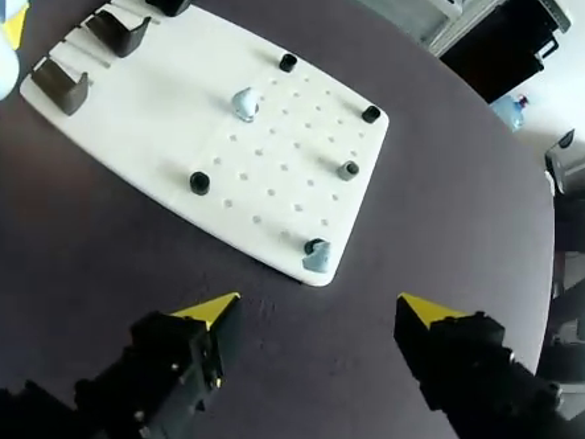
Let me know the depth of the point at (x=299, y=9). Close to 23.8cm.
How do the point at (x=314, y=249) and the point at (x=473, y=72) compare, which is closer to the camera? The point at (x=314, y=249), I think.
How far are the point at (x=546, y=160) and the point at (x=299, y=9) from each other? My estimate is 175.9cm.
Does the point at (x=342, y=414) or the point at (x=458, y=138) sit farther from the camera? I'd go with the point at (x=458, y=138).
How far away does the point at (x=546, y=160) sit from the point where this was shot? 113.3cm from the camera.
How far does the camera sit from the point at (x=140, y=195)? 15.9cm from the camera.
